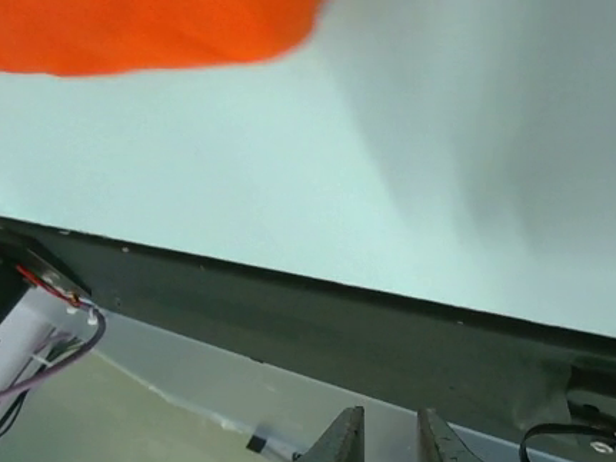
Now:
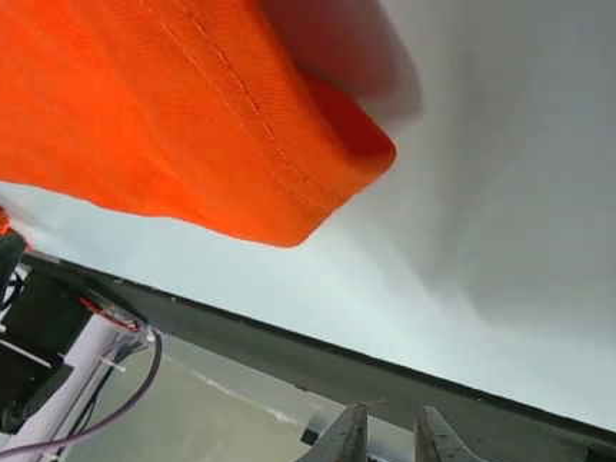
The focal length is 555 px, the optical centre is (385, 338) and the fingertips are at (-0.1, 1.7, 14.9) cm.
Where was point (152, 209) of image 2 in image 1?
[123, 57]
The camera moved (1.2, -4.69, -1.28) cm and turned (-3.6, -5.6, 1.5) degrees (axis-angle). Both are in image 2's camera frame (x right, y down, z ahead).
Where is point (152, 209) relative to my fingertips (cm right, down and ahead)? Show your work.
In image 1: (123, 57)
Lens distortion: small
Corrected for the turn = (123, 57) rotated by (3.6, 5.6, -1.5) degrees = (172, 31)
Disparity in y = 31 − 209 = -178 px
Pixels from centre = 31 − 338 = -307 px
Depth = (focal length × move down − pixels from centre × move ahead) / disparity = (555 × (-4.69) − (-307) × (-1.28)) / (-178) = (-2602.95 − 392.96) / (-178) = -2995.91 / (-178) = 16.8 cm
Right of the camera = (x − centre x) × depth / focal length = (152 − 385) × 16.8 / 555 = -7.1 cm
Down from the camera = (y − centre y) × depth / focal length = (209 − 338) × 16.8 / 555 = -3.9 cm
From the fingertips = (right, down, depth) − fingertips = (-7.1, -3.9, 16.8) − (-0.1, 1.7, 14.9) = (-7.0, -5.6, 1.9) cm
Between the fingers? no
